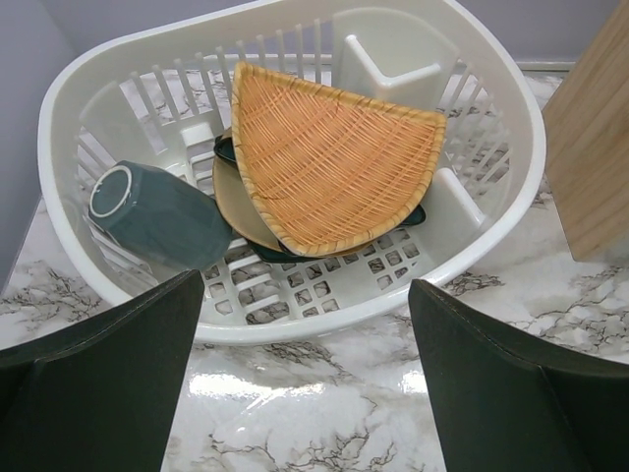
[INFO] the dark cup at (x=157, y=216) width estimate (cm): 7.6
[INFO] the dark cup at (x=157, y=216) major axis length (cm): 12.9
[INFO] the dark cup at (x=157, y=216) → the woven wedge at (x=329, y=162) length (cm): 18.2
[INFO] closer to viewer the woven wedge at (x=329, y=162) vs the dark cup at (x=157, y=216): dark cup
